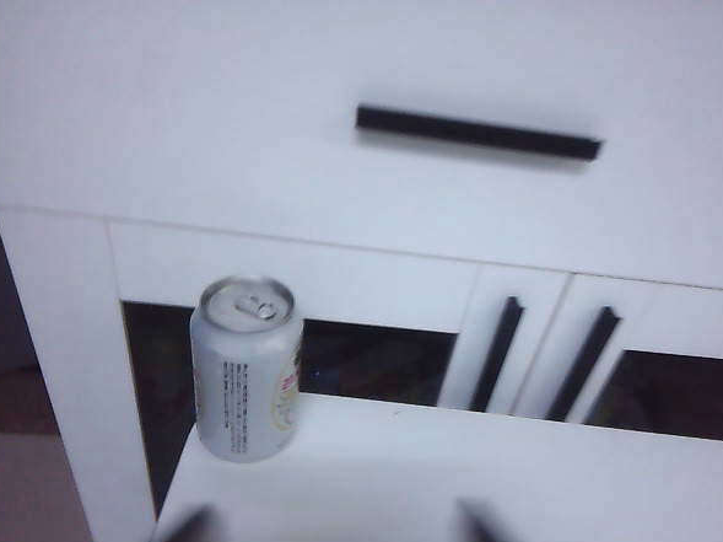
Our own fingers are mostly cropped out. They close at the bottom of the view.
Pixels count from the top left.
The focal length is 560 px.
Is the dark handle near (603,328) less than 900 mm from the gripper's fingertips? Return a boolean.
Answer:
True
Is 290 mm more than the distance from the fingertips to the can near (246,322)? Return a boolean.
Answer:
True
